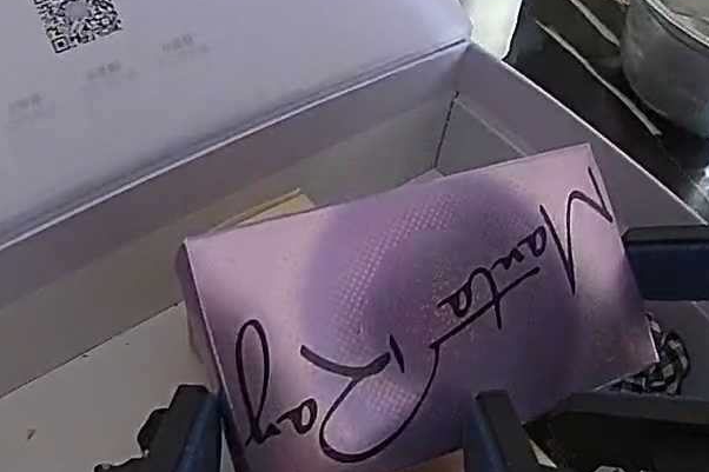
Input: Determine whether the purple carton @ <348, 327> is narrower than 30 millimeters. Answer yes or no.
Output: No.
